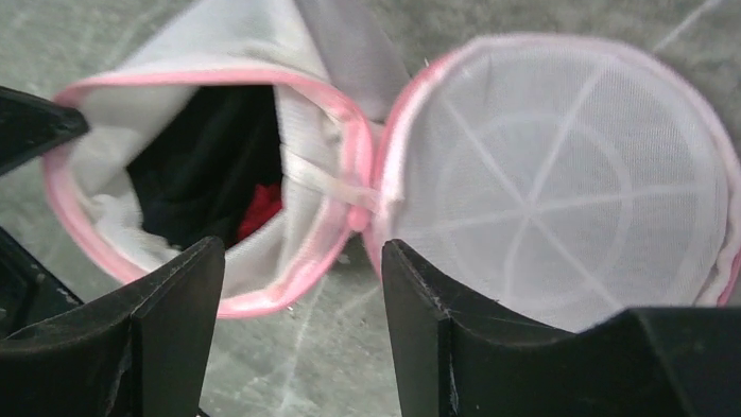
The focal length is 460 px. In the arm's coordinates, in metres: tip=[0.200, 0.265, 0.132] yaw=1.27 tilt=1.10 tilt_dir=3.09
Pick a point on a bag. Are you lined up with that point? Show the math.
Bag: at (541, 162)
Spot straight below the gripper: (406, 258)
Error right in the image ~ 0.072 m
Error up in the image ~ 0.041 m
Image right, in the arm's axes = (cos(yaw), sin(yaw)) = (cos(1.27), sin(1.27)) = (0.296, 0.955)
Image up, in the arm's axes = (-sin(yaw), cos(yaw)) = (-0.955, 0.296)
Move = error right * image right + error up * image up = 0.072 * (0.296, 0.955) + 0.041 * (-0.955, 0.296) = (-0.018, 0.081) m
New position = tip + move = (0.200, 0.265) + (-0.018, 0.081) = (0.182, 0.346) m
Length of the move = sqrt((-0.018)**2 + 0.081**2) = 0.083 m
Lined up (within 0.02 m)? 0.083 >= 0.02, so no
